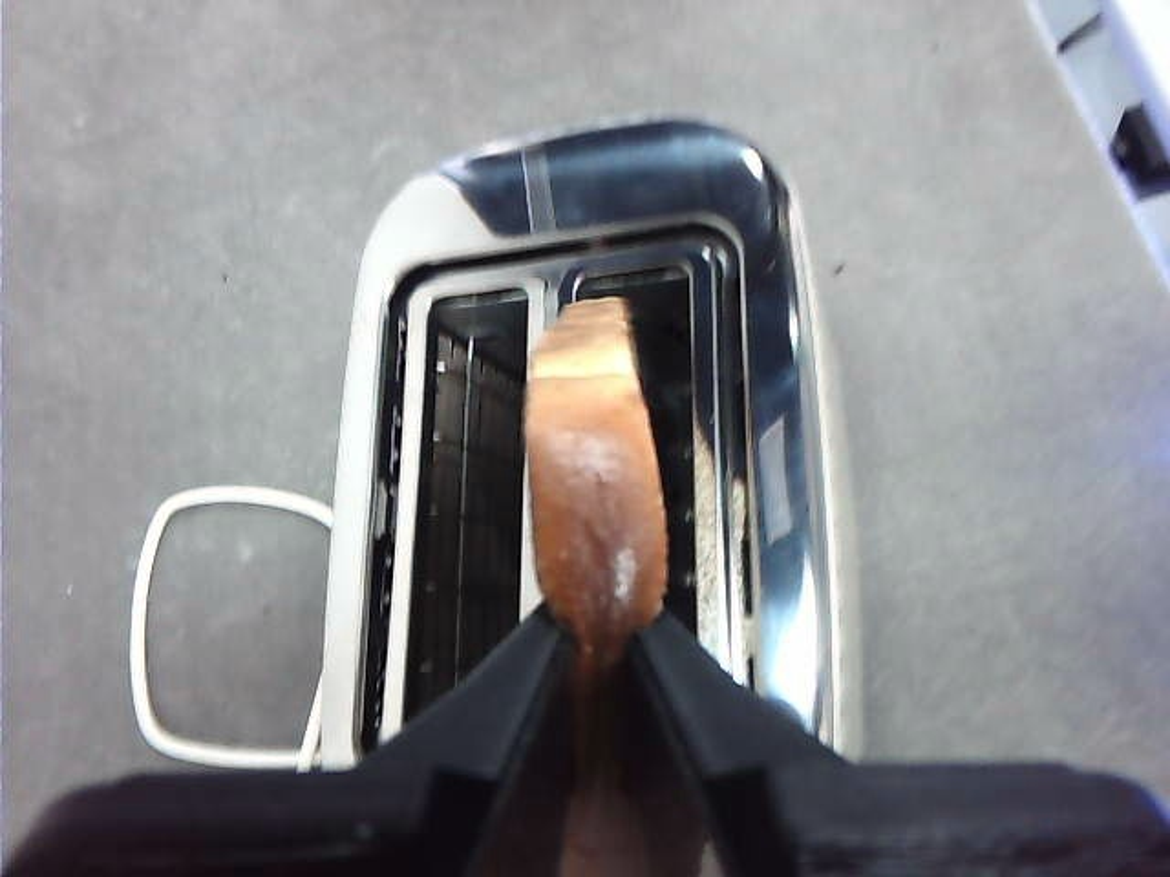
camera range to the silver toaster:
26.6 cm.
